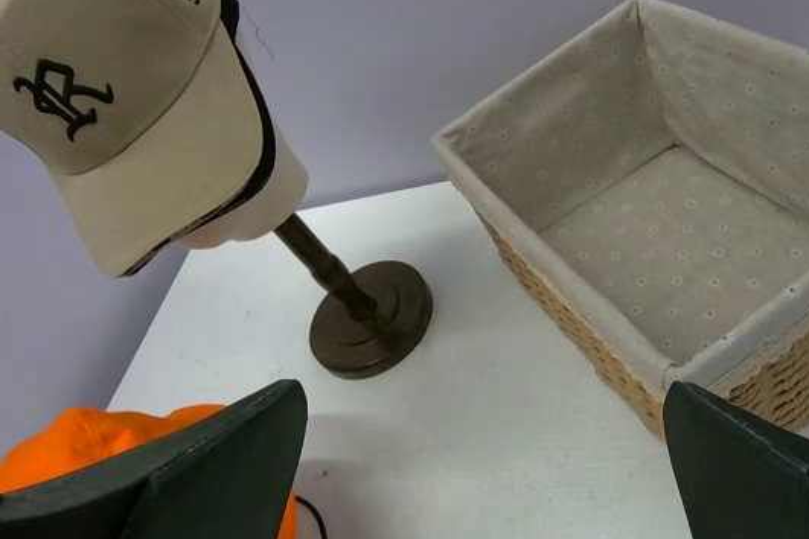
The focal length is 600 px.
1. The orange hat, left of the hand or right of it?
Left
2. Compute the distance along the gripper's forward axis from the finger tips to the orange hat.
11.0 centimeters
